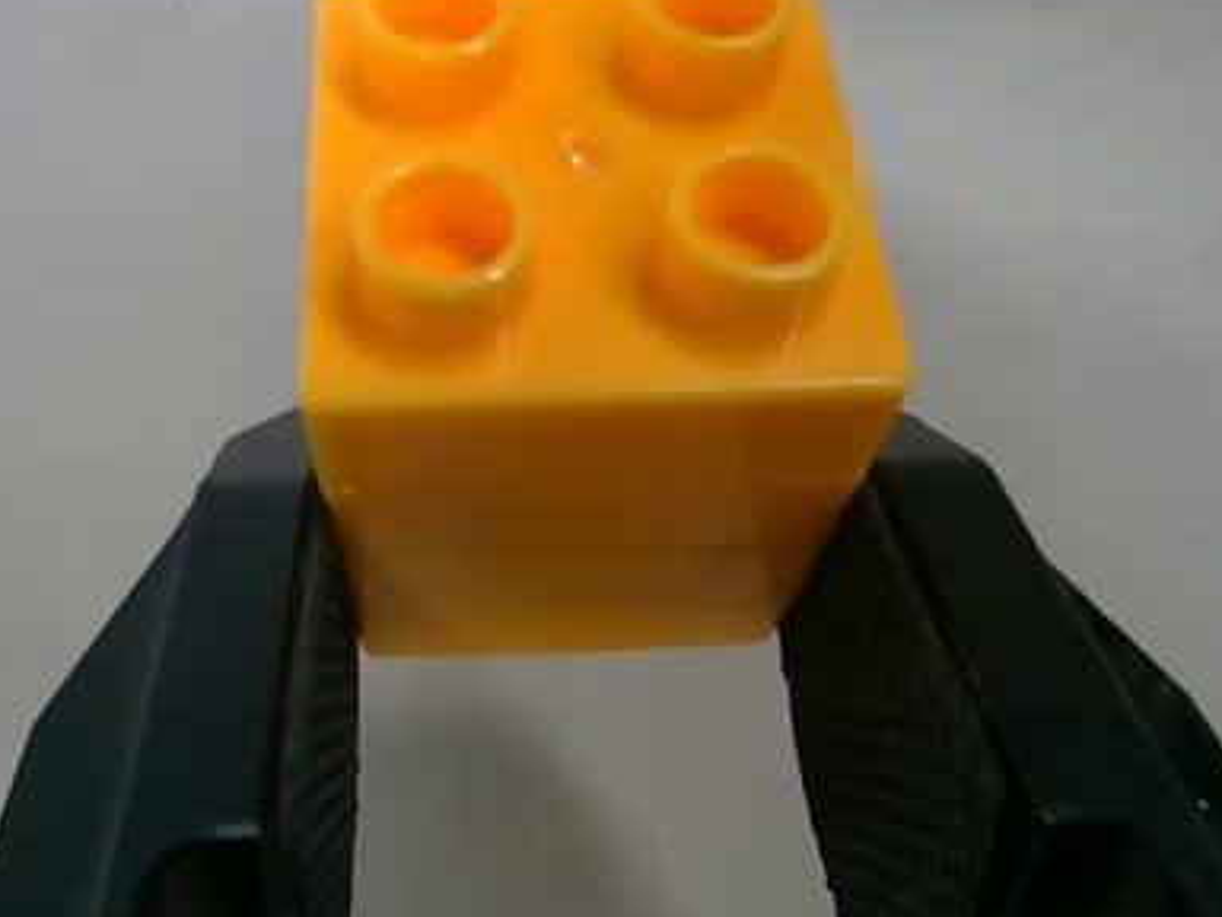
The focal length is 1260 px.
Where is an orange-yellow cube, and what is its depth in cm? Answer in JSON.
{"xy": [606, 335], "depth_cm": 7.1}
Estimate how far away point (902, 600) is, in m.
0.071
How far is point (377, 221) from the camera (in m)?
0.071
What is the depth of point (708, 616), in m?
0.090
